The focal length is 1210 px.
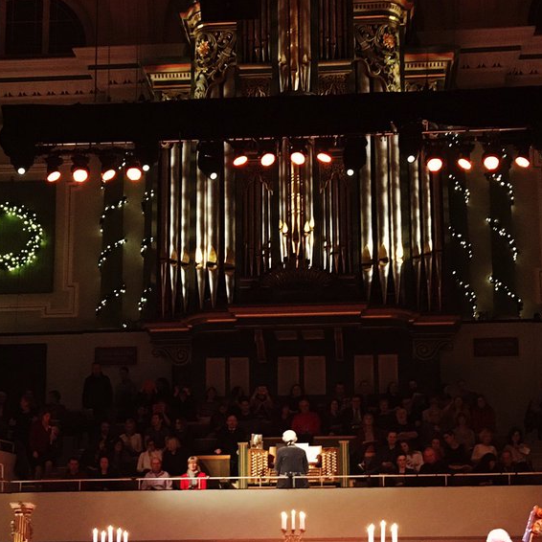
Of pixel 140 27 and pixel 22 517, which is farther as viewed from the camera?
pixel 140 27

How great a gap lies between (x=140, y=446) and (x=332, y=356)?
4213mm

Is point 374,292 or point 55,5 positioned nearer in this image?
point 374,292

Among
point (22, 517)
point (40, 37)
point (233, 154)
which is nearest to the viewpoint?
point (22, 517)

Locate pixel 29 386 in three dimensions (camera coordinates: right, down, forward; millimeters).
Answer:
(-4462, 2126, 22236)

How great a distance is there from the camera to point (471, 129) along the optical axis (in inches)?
539

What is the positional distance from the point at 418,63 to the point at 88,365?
7.99 meters

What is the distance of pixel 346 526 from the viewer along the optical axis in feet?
58.1

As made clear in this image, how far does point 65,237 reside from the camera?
23.2 meters

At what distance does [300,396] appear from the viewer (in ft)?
66.3

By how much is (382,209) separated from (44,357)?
271 inches

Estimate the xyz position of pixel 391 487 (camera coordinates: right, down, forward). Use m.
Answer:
(1.78, 3.21, 17.82)

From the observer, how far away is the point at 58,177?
46.3 feet

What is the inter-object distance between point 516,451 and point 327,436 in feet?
9.50

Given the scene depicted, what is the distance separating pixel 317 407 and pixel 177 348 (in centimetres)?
281

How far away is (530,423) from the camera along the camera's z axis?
20.0 m

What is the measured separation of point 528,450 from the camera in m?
18.6

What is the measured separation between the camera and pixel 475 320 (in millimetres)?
21862

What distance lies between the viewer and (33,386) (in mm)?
22284

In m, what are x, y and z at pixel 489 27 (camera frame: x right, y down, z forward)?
(4.03, -4.47, 22.86)

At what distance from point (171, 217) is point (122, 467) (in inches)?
179

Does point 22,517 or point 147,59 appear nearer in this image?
point 22,517

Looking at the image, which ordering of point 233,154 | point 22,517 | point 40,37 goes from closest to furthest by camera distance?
point 22,517 → point 233,154 → point 40,37
